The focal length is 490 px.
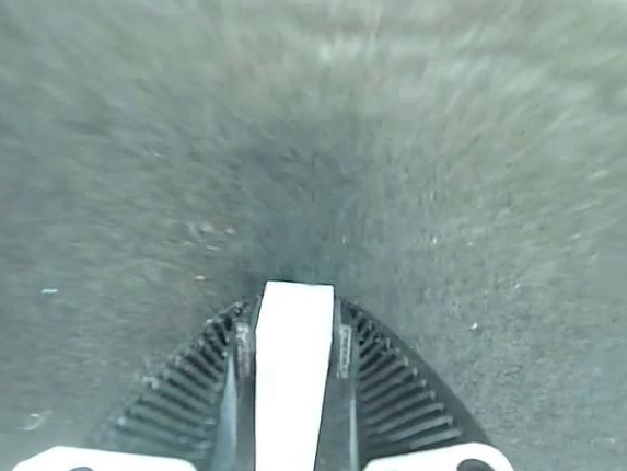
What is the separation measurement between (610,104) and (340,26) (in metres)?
0.06

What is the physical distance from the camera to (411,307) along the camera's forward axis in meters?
0.14

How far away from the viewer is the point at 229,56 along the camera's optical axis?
11.0 cm

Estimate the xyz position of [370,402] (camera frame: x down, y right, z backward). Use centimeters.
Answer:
(3.3, 1.1, -9.6)

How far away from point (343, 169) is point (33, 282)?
94 mm

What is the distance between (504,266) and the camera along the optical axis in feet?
0.44

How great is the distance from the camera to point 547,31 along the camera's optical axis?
0.343 ft

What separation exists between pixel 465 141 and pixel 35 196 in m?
0.11

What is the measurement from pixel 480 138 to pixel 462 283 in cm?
4.2

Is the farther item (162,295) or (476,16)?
(162,295)

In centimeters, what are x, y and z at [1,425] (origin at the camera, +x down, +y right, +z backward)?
(6.5, -10.6, -16.9)

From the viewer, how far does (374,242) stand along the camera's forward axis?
13.4cm

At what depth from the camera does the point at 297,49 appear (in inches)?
4.28

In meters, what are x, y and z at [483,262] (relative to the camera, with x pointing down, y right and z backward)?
(0.007, 0.046, -0.134)

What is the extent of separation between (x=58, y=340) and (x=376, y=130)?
114mm

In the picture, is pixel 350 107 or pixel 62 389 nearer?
pixel 350 107

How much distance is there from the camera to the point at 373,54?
0.356 ft

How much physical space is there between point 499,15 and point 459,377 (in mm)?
104

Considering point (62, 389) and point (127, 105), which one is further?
point (62, 389)

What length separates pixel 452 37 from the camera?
0.11 meters

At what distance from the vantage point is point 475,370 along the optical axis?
153mm
